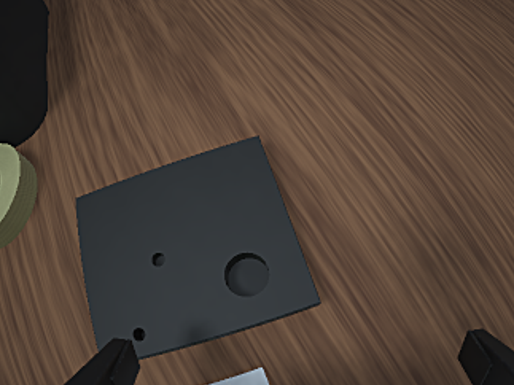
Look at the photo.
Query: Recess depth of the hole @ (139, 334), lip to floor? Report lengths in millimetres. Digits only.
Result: 11
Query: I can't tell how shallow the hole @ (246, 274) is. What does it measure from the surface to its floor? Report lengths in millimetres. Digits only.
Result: 11
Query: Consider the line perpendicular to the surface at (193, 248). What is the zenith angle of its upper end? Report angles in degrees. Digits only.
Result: 0
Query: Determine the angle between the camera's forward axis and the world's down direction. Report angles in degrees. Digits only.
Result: 25
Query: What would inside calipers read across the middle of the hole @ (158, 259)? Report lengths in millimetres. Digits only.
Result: 7
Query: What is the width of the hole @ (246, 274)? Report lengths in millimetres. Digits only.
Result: 20
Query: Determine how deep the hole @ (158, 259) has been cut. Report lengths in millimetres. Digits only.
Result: 6
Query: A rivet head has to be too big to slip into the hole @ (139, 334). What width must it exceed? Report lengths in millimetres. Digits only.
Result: 6
